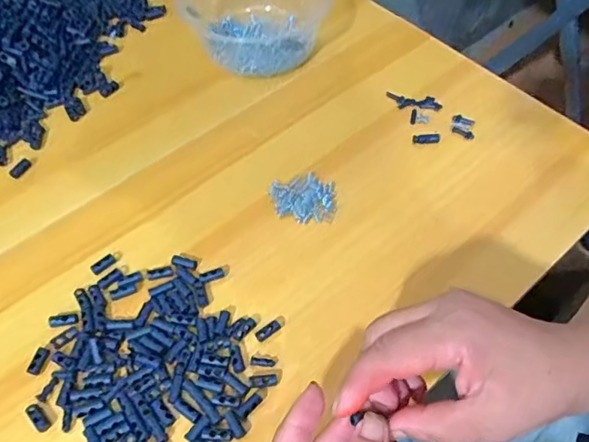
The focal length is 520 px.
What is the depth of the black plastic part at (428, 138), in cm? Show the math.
Endpoints: (412, 140), (440, 138)
Physical size ≈ 2.5 cm
Size in the image = √((440 − 412)² + (140 − 138)²) = 28 px
Depth = focal length × physical size ÷ size in the image = 520 × 2.5 ÷ 28 = 46.4 cm
